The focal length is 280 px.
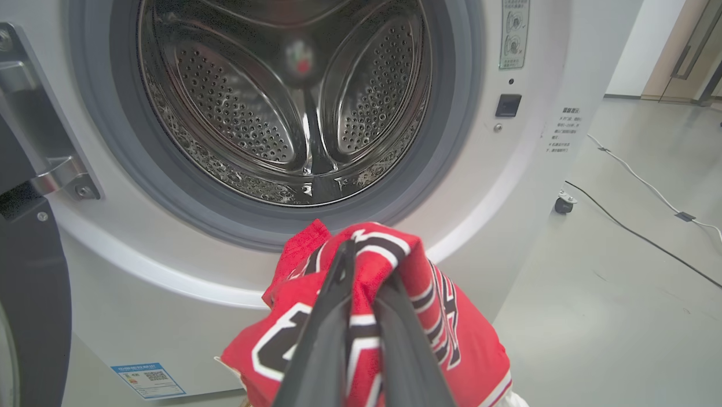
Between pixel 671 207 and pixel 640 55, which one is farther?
pixel 640 55

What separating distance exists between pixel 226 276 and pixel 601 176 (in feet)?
5.072

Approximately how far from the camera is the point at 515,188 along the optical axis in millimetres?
305

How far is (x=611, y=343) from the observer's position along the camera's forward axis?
558 millimetres

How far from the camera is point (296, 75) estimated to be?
560 millimetres

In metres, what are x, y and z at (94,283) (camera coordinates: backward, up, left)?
(-0.275, -0.081, 0.271)

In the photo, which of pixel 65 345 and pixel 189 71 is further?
pixel 189 71

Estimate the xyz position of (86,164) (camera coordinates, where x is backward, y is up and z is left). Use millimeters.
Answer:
(-232, 33, 231)

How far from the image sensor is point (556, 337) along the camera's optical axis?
568mm

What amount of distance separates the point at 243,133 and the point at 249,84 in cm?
9.4

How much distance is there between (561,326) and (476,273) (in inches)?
15.39

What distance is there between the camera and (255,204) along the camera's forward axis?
12.43 inches

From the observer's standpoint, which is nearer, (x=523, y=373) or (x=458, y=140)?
(x=458, y=140)

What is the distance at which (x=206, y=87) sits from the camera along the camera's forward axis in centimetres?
55.1

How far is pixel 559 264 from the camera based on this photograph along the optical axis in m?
0.758

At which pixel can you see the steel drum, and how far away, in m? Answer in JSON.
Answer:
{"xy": [300, 111], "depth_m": 0.596}

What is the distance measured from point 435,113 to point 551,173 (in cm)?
14.3

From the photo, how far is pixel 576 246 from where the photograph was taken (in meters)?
0.828
